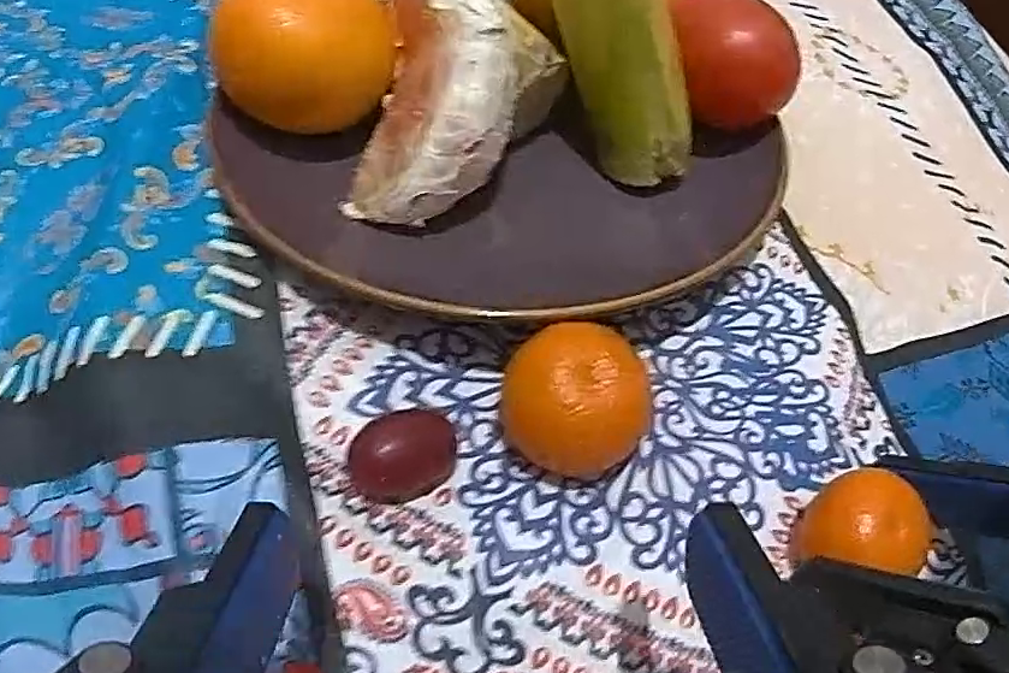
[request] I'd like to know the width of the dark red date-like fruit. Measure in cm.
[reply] I'd say 2.7 cm.
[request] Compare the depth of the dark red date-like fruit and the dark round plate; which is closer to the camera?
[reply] Closer: the dark red date-like fruit
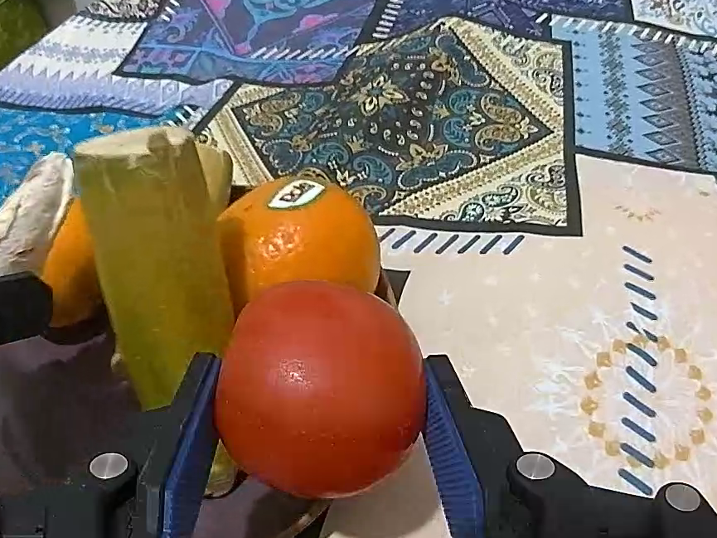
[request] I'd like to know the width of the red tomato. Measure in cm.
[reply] I'd say 4.2 cm.
